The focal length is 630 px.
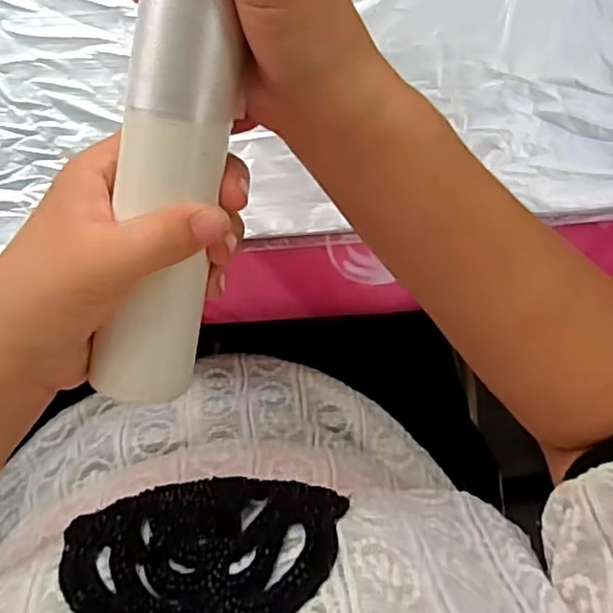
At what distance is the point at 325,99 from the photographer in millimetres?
212

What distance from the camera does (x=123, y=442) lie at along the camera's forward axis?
40.0cm

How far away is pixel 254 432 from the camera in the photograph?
1.328 ft

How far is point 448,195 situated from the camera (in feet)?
0.788

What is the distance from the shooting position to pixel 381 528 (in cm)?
27.4

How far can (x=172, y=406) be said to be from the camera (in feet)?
1.378

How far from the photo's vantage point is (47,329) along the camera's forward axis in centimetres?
22.1

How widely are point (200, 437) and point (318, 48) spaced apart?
26.2 cm

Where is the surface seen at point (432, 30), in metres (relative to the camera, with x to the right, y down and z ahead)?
(0.085, -0.187, 0.390)

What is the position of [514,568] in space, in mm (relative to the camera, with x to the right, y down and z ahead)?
(81, 94, 285)

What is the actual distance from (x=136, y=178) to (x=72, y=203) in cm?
2.4

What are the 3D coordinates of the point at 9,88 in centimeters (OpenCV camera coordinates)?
(-18.3, -13.6, 36.3)

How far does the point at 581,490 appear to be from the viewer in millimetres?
265

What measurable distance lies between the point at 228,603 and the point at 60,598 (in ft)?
0.182

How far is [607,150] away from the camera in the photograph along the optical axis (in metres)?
0.408
